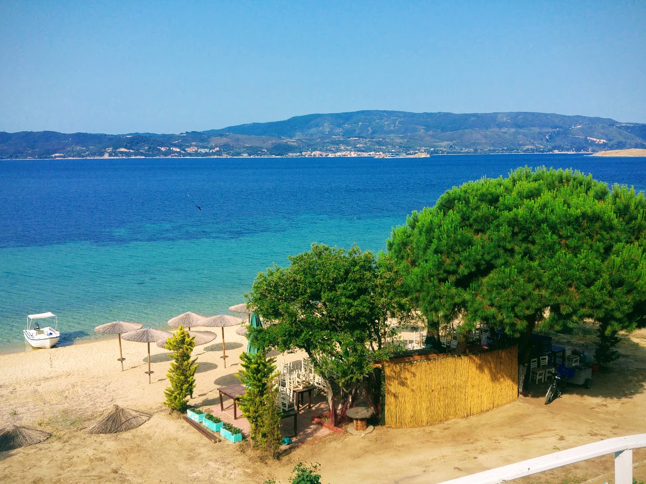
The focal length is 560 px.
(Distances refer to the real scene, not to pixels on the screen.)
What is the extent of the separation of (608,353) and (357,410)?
8759mm

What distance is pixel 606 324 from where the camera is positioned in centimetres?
1298

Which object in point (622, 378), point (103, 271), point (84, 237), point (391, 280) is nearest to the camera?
point (391, 280)

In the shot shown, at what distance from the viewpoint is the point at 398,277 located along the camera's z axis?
46.1ft

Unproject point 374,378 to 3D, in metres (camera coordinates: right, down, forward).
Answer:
(1.27, 3.38, 13.73)

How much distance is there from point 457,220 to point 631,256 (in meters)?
4.00

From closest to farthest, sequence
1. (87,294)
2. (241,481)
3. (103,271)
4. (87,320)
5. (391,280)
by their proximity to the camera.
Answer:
1. (241,481)
2. (391,280)
3. (87,320)
4. (87,294)
5. (103,271)

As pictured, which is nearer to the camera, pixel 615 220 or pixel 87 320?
pixel 615 220

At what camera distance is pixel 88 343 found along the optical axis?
24.6 metres

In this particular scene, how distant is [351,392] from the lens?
14.0 metres

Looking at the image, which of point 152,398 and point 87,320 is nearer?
point 152,398

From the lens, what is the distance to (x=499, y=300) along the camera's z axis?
1293 cm

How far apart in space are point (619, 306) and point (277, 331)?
7.72 meters

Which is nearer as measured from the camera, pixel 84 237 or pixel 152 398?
pixel 152 398

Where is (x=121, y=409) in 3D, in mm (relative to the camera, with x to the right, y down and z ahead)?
(-5387, 4484, 14881)

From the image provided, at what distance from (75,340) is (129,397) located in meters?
9.26

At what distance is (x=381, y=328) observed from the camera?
45.8ft

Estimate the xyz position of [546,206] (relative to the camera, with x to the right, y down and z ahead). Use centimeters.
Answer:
(570, -91, 1410)

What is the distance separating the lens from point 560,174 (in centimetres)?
1686

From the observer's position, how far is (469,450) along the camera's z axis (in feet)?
39.8

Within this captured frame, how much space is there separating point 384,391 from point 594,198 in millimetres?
7589

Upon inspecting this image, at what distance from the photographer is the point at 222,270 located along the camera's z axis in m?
39.4

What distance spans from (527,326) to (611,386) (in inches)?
159
